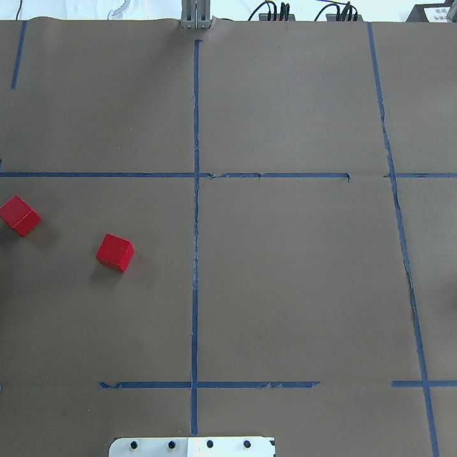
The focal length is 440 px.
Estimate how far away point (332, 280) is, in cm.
82.5
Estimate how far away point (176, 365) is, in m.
0.766
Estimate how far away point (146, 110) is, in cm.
95.0
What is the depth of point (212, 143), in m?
0.926
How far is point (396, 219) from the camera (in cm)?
86.4
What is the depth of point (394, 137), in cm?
93.2
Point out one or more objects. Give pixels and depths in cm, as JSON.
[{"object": "red block", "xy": [115, 252], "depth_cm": 78.6}, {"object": "white central pedestal column", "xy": [138, 446], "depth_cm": 71.1}, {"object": "aluminium frame post", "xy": [195, 14], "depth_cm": 99.3}, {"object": "red block far left side", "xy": [23, 219], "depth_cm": 81.6}]
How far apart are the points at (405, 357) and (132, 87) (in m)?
0.767
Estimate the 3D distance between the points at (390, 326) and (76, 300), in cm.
56.6
